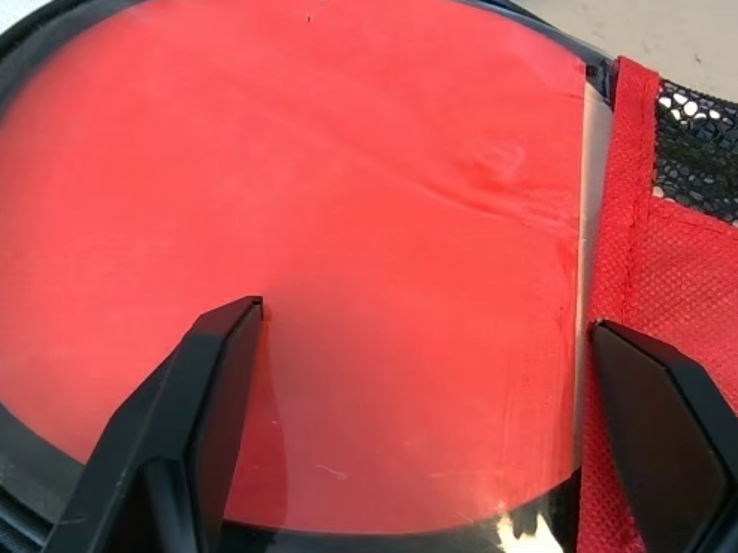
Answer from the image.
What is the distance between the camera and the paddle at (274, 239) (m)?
~0.131m
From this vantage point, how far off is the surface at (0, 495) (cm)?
~10.1cm
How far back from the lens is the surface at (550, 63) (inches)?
~6.2in
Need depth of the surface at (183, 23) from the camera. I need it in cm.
~15.8cm
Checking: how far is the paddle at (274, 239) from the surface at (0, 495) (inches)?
~2.7in
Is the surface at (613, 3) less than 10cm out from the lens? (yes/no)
no
